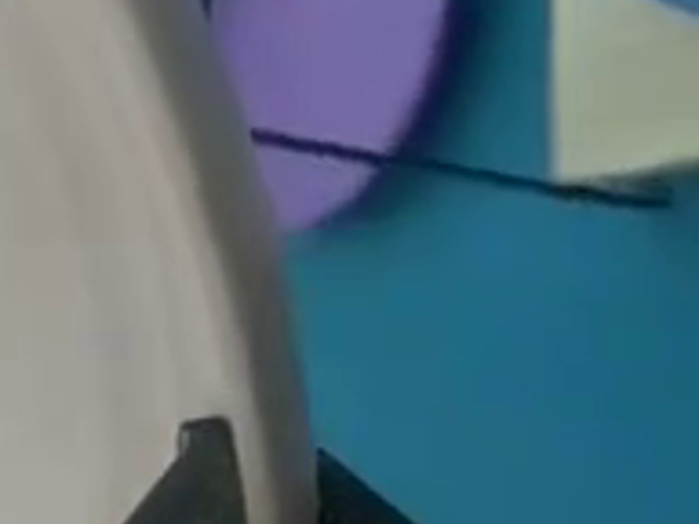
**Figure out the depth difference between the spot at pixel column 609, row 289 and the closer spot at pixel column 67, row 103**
32 centimeters

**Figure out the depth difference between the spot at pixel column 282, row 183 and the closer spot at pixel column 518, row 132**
11 centimeters

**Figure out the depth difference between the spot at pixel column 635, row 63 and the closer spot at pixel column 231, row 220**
28 centimeters

